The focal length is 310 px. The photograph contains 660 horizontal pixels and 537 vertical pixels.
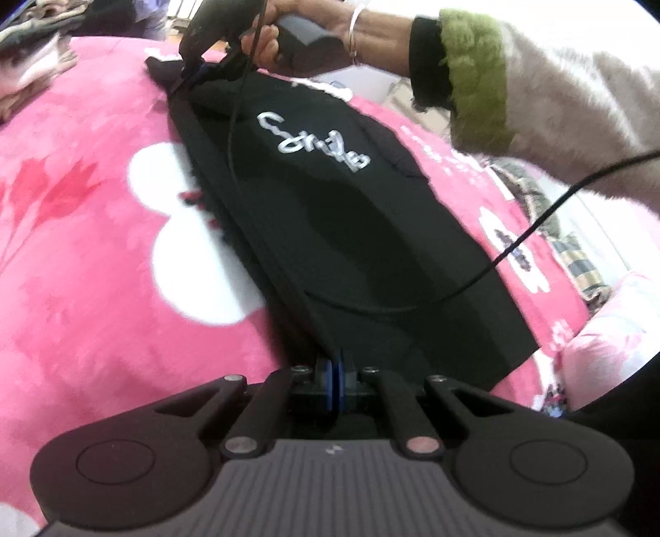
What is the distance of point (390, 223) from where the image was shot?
1.088 ft

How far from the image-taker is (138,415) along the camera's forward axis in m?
0.06

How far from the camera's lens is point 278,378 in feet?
0.32

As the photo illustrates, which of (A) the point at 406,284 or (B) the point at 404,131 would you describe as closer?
(A) the point at 406,284

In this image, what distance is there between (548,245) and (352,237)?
0.94 m

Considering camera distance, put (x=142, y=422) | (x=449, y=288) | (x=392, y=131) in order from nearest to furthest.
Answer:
(x=142, y=422), (x=449, y=288), (x=392, y=131)

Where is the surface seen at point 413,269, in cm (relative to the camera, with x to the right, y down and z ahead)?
(8.3, -1.5, 30.0)

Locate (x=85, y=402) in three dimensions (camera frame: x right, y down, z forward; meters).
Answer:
(-0.126, 0.061, 0.112)

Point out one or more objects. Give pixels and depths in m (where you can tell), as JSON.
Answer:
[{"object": "fuzzy green-cuffed sleeve", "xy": [474, 78], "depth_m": 0.159}, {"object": "cable", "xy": [532, 229]}, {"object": "pink blanket", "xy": [103, 247], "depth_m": 0.166}, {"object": "black garment", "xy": [330, 215], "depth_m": 0.287}]

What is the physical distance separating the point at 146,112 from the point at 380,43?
10.16 inches

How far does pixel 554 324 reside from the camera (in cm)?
44.7

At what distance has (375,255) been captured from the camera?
0.28 meters

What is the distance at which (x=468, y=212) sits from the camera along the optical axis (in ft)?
1.75

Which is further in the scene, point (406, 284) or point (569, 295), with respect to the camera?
point (569, 295)

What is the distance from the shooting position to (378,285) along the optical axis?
0.26 m

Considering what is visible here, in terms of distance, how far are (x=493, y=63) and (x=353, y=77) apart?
157.2cm

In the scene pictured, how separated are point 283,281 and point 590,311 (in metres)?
1.00

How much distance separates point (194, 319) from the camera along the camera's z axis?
0.579ft
